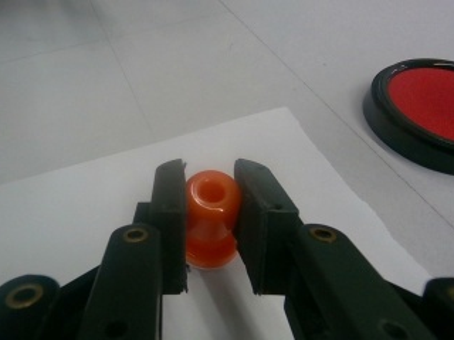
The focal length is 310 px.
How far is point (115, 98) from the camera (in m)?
0.171
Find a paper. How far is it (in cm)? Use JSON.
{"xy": [58, 210], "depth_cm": 12.9}
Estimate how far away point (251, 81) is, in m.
0.176
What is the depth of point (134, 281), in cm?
5.4
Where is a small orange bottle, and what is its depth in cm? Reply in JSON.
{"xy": [213, 190], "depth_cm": 9.3}
